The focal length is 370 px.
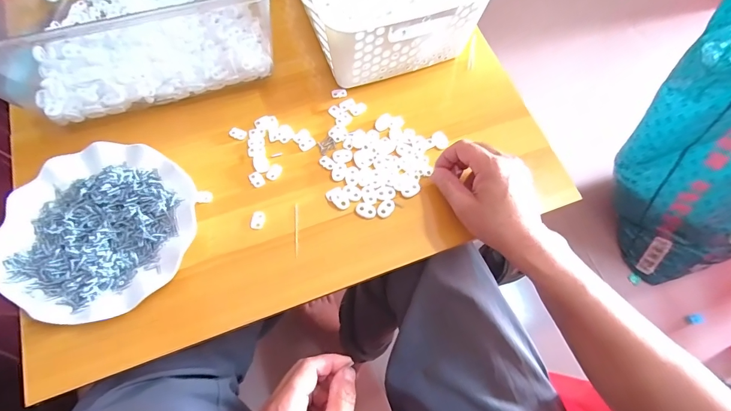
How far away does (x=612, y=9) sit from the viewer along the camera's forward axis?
126.7cm

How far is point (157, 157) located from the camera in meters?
0.401

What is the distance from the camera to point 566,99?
155.9 cm

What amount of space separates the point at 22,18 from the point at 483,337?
700 mm

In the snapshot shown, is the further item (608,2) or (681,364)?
(608,2)

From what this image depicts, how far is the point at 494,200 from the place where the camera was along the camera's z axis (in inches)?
13.70

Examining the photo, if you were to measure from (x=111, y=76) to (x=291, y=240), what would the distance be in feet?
0.914

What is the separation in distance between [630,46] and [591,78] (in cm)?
18.5

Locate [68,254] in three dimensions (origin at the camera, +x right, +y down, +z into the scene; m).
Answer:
(-0.289, 0.047, 0.357)

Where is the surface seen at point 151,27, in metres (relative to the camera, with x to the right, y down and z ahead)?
(-0.265, -0.220, 0.455)

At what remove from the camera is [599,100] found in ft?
4.751

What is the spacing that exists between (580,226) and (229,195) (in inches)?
34.93

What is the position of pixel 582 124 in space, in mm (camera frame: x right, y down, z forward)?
(916, -341, 1552)

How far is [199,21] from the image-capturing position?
47.5 centimetres

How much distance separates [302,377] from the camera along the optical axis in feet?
1.047

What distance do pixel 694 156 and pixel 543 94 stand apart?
3.495 feet

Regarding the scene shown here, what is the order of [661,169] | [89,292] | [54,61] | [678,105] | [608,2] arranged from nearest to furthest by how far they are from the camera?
1. [89,292]
2. [54,61]
3. [678,105]
4. [661,169]
5. [608,2]

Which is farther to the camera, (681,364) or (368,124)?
(368,124)

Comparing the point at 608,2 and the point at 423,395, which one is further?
the point at 608,2

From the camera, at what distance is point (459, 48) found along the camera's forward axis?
464 millimetres

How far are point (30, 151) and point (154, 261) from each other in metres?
0.211

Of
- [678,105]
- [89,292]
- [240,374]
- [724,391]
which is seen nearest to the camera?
[724,391]

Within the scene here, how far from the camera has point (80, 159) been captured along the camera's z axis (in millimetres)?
395
